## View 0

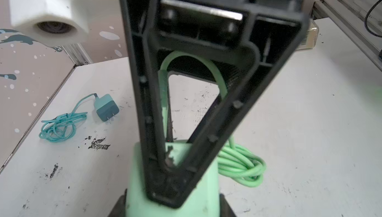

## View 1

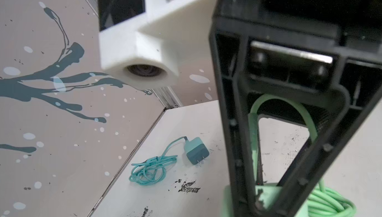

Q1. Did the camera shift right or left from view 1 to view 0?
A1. right

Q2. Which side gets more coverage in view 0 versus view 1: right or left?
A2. right

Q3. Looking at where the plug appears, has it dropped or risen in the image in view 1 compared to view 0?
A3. dropped

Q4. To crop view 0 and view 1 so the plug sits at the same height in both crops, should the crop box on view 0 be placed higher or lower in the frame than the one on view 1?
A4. higher

